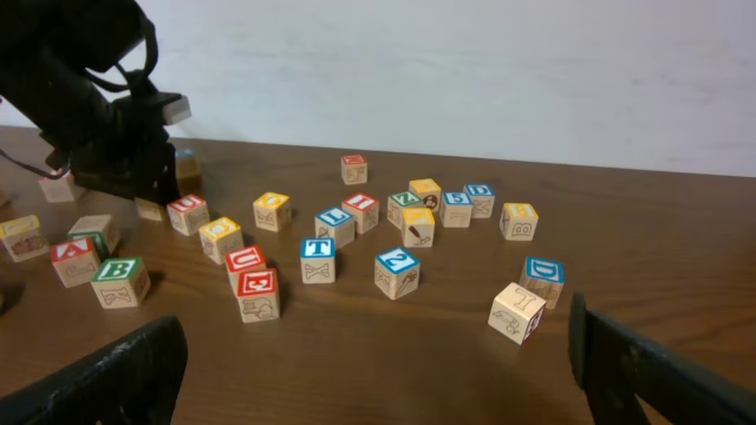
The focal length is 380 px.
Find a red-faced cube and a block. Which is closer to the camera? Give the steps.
Red-faced cube: at (360, 206), depth ≈ 41.4 cm
Block: at (517, 305), depth ≈ 29.9 cm
Compare the depths: 29.9 < 41.4
Closer to the camera: block
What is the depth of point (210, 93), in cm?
60.8
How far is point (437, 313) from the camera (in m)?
0.329
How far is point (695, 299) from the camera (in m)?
0.350
